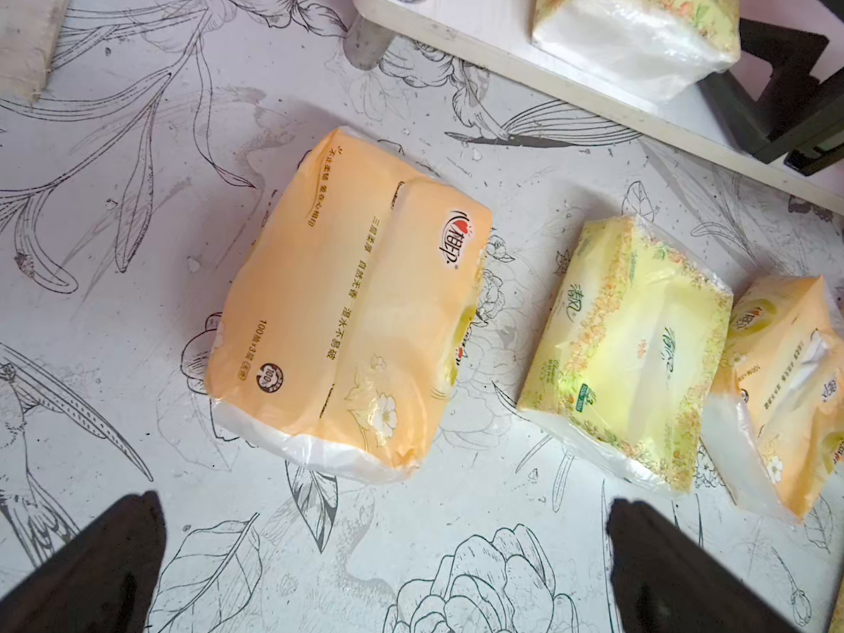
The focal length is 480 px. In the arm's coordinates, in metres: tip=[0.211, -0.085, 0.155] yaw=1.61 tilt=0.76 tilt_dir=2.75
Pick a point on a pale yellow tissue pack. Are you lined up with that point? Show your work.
Pale yellow tissue pack: pixel (355, 291)
Where the gripper would land if it went straight down: (292, 444)
Error right in the image ≈ 0.023 m
Error up in the image ≈ 0.058 m
Image right, in the arm's axes = (cos(yaw), sin(yaw)) = (cos(1.61), sin(1.61)) = (-0.039, 0.999)
Image up, in the arm's axes = (-sin(yaw), cos(yaw)) = (-0.999, -0.039)
Move = error right × image right + error up × image up = 0.023 × (-0.039, 0.999) + 0.058 × (-0.999, -0.039) = (-0.059, 0.021) m
New position = tip + move = (0.211, -0.085) + (-0.059, 0.021) = (0.152, -0.064) m
Distance to move = √((-0.059)² + 0.021²) = 0.063 m
Lined up (within 0.02 m)? 0.063 ≥ 0.02, so no
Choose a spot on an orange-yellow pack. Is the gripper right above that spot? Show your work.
Orange-yellow pack: pixel (789, 394)
Where the gripper would land if it went straight down: (292, 444)
Error right in the image ≈ 0.319 m
Error up in the image ≈ 0.010 m
Image right, in the arm's axes = (cos(yaw), sin(yaw)) = (cos(1.61), sin(1.61)) = (-0.039, 0.999)
Image up, in the arm's axes = (-sin(yaw), cos(yaw)) = (-0.999, -0.039)
Move = error right × image right + error up × image up = 0.319 × (-0.039, 0.999) + 0.010 × (-0.999, -0.039) = (-0.022, 0.318) m
New position = tip + move = (0.211, -0.085) + (-0.022, 0.318) = (0.189, 0.233) m
Distance to move = √((-0.022)² + 0.318²) = 0.319 m
Lined up (within 0.02 m)? 0.319 ≥ 0.02, so no
